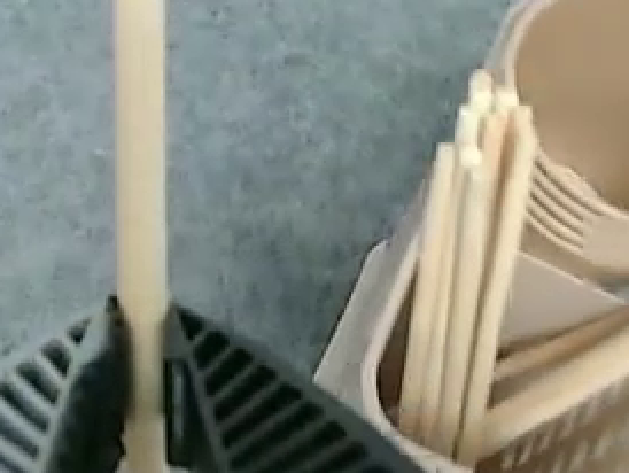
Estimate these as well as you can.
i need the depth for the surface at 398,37 roughly 19.1 inches
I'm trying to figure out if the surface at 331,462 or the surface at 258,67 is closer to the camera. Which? the surface at 331,462
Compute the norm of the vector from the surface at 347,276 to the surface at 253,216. roughly 1.8 inches
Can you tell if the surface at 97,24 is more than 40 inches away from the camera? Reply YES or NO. NO
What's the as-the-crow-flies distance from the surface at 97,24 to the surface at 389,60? roughly 5.3 inches
